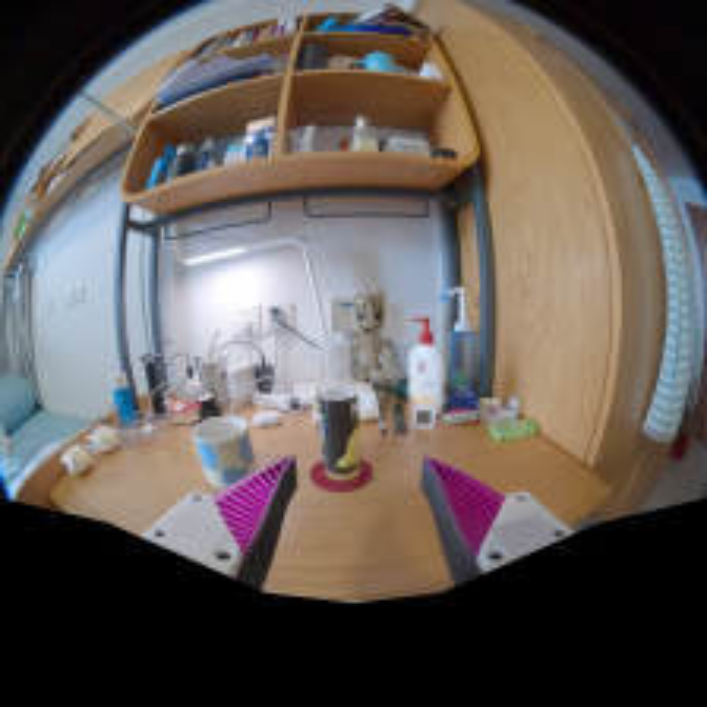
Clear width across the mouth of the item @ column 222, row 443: 0.077 m
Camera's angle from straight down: 79 degrees
